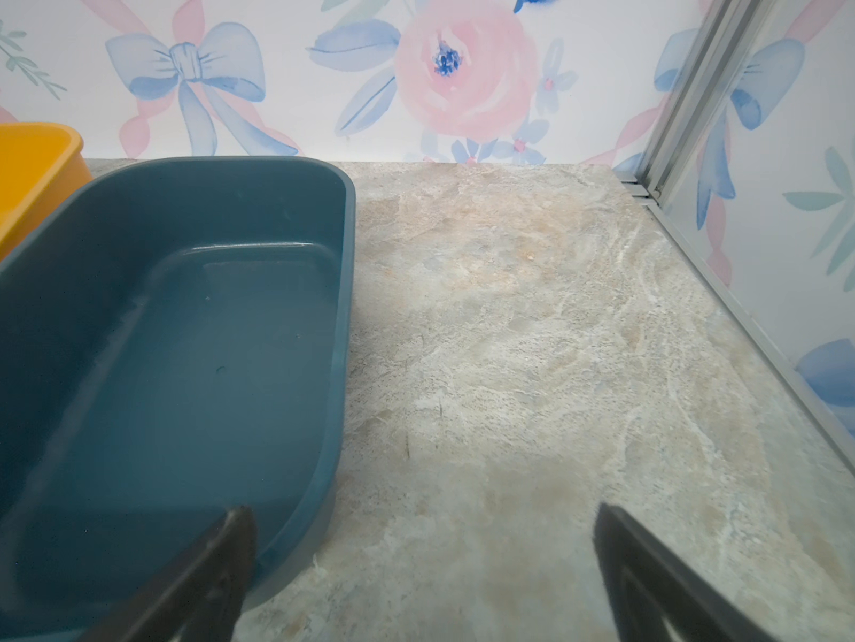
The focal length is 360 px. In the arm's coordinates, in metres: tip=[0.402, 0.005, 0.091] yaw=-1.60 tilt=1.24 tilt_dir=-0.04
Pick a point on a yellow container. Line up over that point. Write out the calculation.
Yellow container: at (12, 170)
Going straight down, the gripper lands at: (414, 589)
Offset right in the picture ≈ -0.311 m
Offset up in the picture ≈ 0.243 m
Picture right, in the arm's axes = (cos(yaw), sin(yaw)) = (cos(-1.60), sin(-1.60)) = (-0.029, -1.000)
Picture up, in the arm's axes = (-sin(yaw), cos(yaw)) = (1.000, -0.029)
Move = offset right × picture right + offset up × picture up = -0.311 × (-0.029, -1.000) + 0.243 × (1.000, -0.029) = (0.252, 0.304) m
Target = tip + move = (0.402, 0.005) + (0.252, 0.304) = (0.654, 0.309) m
Length of the move = √(0.252² + 0.304²) = 0.395 m
Already lined up (within 0.02 m)? 0.395 ≥ 0.02, so no
